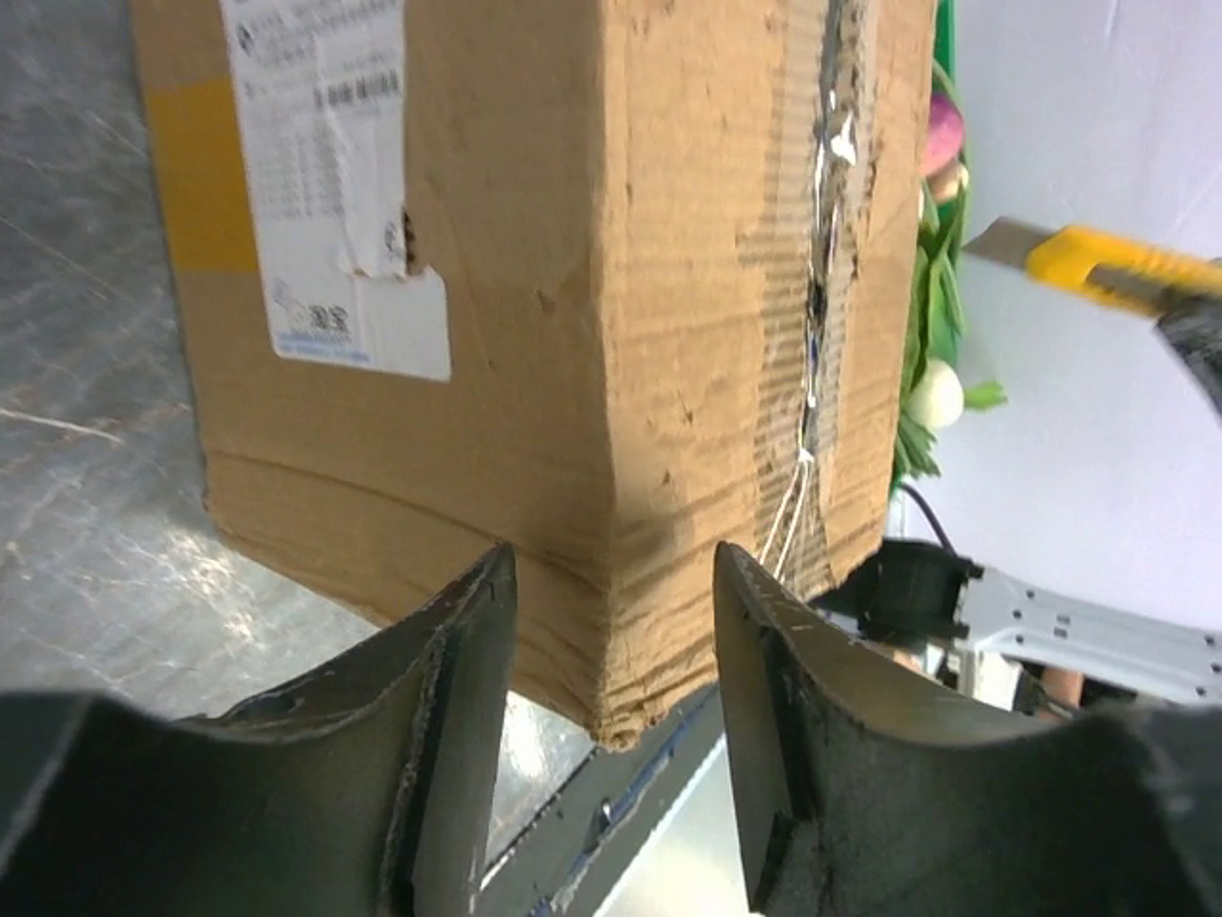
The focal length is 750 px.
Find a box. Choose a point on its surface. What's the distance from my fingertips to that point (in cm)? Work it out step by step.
Where the fingertips would meet: at (611, 558), depth: about 14.9 cm
Box: at (520, 325), depth: about 14.0 cm
Forward = object depth - fingertip depth = 14.0 - 14.9 = -0.9 cm
Right of the fingertips: about -1.7 cm
Down from the fingertips: about -4.5 cm
Distance = sqrt(forward^2 + right^2 + down^2) = sqrt((-0.9)^2 + (-1.7)^2 + (-4.5)^2) = 4.9 cm
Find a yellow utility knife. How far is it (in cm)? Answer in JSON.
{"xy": [1138, 277], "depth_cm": 21.9}
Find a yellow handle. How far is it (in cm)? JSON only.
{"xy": [1062, 262], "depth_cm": 22.9}
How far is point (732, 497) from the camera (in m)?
0.169
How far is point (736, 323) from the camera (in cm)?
15.7
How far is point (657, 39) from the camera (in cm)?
12.4
